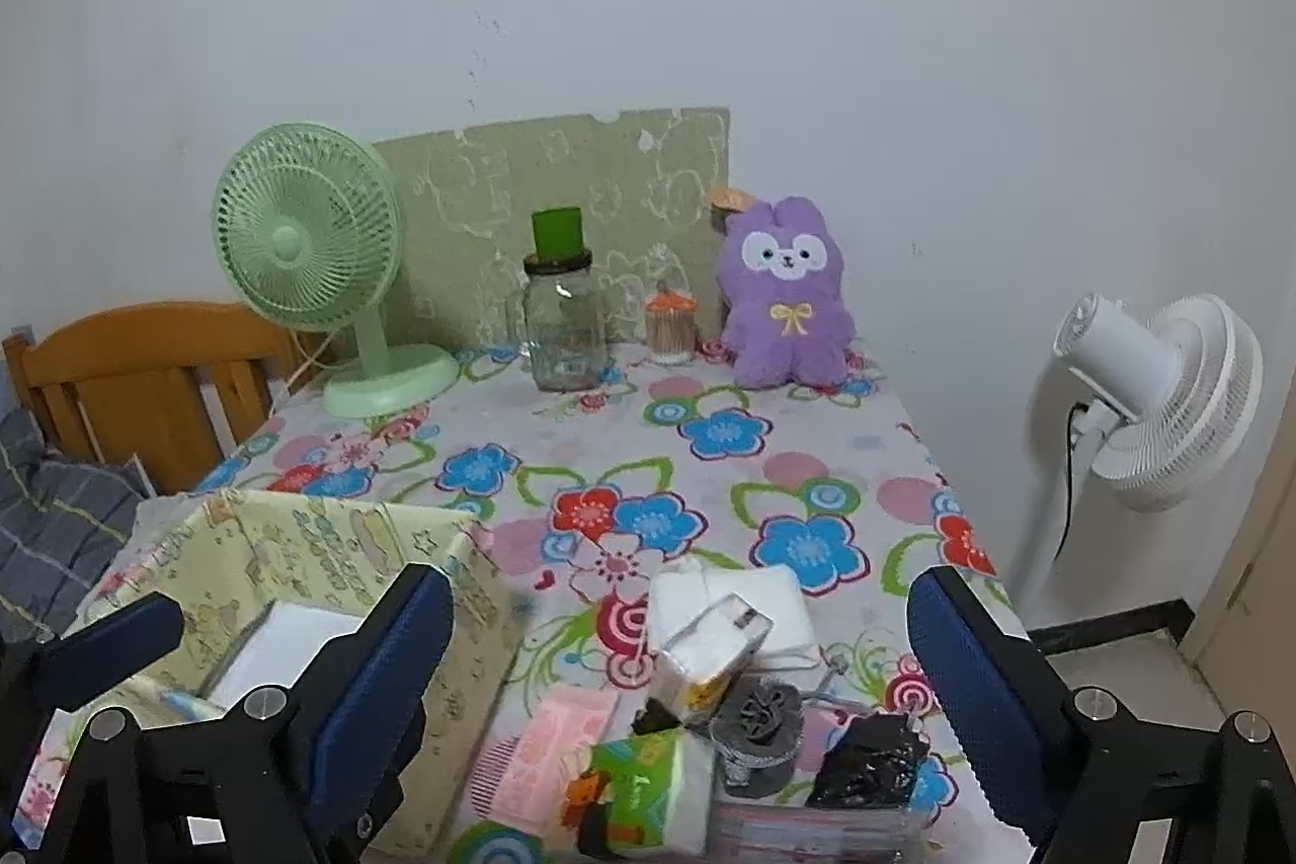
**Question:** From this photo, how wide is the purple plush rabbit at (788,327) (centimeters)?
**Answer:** 11.9 cm

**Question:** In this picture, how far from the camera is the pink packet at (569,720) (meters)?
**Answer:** 0.299 m

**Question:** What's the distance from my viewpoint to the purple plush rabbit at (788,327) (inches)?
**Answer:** 24.3 in

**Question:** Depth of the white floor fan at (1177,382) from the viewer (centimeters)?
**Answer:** 55.5 cm

